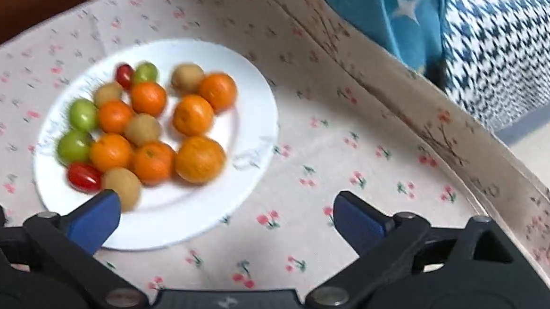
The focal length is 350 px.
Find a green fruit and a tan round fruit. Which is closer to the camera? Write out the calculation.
Green fruit: pixel (75, 144), depth ≈ 25.2 cm
Tan round fruit: pixel (119, 176), depth ≈ 22.9 cm
Comparison: 22.9 < 25.2
Closer to the camera: tan round fruit
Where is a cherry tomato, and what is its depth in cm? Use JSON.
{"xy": [83, 176], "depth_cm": 24.3}
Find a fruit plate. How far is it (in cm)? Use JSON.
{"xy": [172, 212], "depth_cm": 22.8}
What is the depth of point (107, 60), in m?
0.33
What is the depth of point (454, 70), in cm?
23.7
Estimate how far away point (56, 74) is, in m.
0.35
